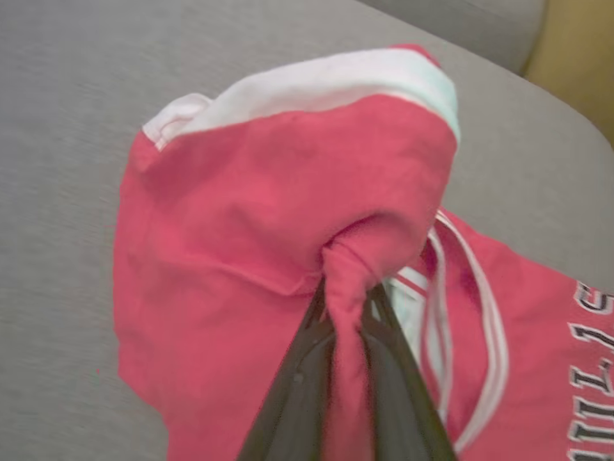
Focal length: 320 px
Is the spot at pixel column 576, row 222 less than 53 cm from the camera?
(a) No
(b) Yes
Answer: (b) Yes
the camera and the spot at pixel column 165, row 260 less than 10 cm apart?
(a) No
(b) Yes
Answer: (a) No
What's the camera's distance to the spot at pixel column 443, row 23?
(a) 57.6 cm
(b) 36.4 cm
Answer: (b) 36.4 cm
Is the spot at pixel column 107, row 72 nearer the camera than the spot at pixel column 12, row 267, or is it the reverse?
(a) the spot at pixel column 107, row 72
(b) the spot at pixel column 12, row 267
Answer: (b) the spot at pixel column 12, row 267
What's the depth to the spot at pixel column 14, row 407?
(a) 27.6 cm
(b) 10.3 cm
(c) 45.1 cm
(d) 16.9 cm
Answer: (d) 16.9 cm
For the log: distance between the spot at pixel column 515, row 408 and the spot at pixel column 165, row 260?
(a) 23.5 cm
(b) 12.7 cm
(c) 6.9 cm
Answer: (a) 23.5 cm
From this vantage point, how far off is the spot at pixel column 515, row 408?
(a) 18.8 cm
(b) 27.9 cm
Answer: (a) 18.8 cm
